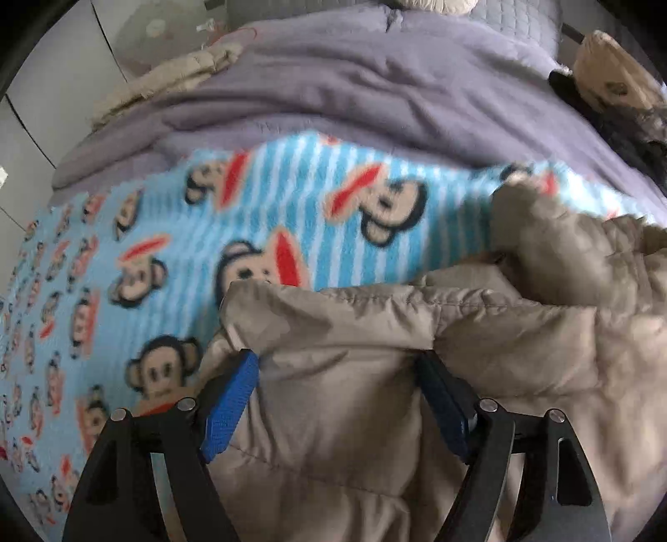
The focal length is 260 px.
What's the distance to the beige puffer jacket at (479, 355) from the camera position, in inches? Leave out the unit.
3.9
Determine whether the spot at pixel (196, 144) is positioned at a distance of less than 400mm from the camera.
yes
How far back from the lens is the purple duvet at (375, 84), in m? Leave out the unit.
0.249
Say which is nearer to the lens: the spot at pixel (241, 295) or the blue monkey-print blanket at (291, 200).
spot at pixel (241, 295)
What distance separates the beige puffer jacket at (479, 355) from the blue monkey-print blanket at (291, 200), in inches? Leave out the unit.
6.5
